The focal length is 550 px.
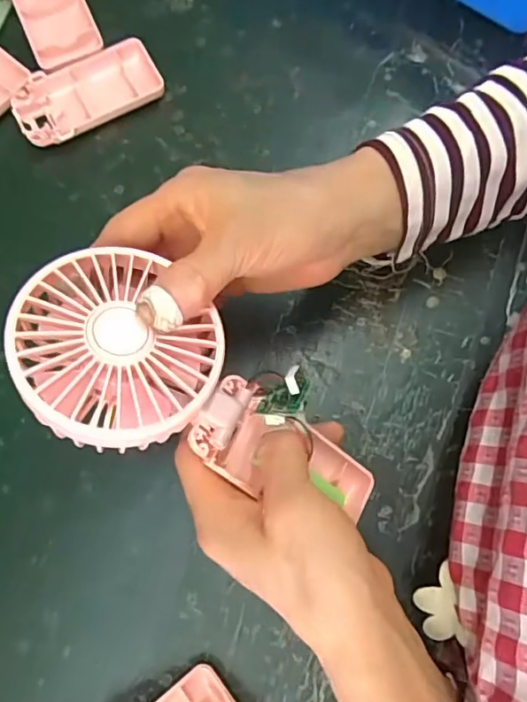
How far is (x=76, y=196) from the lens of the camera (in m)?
0.36

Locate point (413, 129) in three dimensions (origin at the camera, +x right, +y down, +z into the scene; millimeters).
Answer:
(72, -106, 270)

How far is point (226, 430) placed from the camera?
24.3 centimetres

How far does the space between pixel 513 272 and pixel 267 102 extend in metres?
0.20

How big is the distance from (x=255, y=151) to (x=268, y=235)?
0.16m

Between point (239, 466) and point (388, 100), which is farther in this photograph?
point (388, 100)

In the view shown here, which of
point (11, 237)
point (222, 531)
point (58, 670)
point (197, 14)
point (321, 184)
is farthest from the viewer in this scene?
point (197, 14)

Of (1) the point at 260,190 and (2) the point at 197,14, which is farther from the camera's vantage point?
(2) the point at 197,14

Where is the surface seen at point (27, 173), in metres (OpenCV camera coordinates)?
(-0.156, -0.117, 0.366)

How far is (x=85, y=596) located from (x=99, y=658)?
34mm

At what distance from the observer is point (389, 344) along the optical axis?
33.6cm

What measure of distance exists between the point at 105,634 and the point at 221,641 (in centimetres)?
6.5

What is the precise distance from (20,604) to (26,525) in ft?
0.14

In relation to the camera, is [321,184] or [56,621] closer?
[321,184]

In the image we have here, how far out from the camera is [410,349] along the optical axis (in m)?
0.34

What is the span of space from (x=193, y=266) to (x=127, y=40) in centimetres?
23.1

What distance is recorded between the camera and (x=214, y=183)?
0.807 feet

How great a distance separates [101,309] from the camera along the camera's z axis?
230 millimetres

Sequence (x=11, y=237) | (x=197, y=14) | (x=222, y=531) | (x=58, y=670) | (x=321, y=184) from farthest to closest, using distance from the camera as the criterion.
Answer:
1. (x=197, y=14)
2. (x=11, y=237)
3. (x=58, y=670)
4. (x=321, y=184)
5. (x=222, y=531)

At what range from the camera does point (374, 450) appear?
1.052ft

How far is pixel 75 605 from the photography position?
301 mm

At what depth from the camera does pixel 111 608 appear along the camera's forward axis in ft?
0.98

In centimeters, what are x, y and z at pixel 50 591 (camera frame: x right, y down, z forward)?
(-12.0, 13.6, 30.2)
